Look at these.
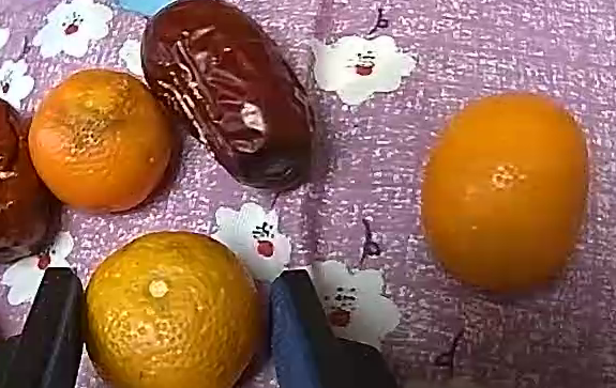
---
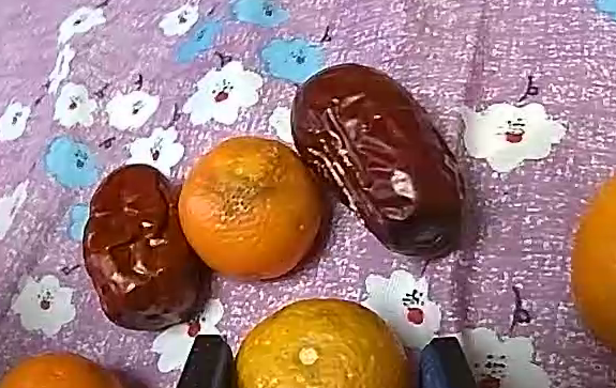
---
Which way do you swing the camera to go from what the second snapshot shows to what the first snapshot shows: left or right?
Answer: right
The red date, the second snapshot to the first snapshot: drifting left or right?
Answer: left
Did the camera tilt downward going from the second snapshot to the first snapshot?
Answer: yes
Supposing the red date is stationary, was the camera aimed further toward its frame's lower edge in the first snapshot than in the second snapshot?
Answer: yes
